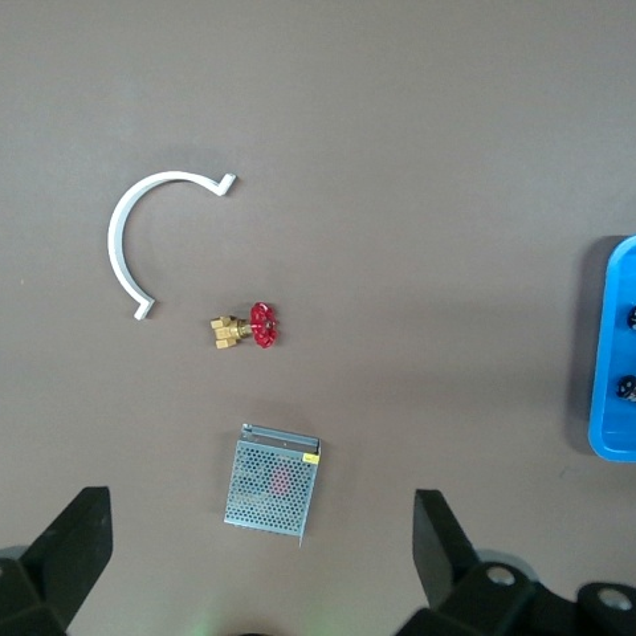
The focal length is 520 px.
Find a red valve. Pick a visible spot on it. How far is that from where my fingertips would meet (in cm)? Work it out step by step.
Where the fingertips would meet: pixel (262, 517), depth ≈ 16.4 cm
Red valve: pixel (261, 317), depth ≈ 57.6 cm
Forward = object depth - fingertip depth = 57.6 - 16.4 = 41.2 cm
Right of the fingertips ≈ -2.6 cm
Down from the fingertips ≈ -6.9 cm
Distance = sqrt(forward^2 + right^2 + down^2) = sqrt(41.2^2 + (-2.6)^2 + (-6.9)^2) = 41.9 cm
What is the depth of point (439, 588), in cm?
12.3
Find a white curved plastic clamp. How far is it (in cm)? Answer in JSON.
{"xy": [123, 208], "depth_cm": 58.2}
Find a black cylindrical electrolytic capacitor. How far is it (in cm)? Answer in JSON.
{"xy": [632, 390], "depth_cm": 58.4}
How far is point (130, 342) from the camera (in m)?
0.630
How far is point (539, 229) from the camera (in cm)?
58.5
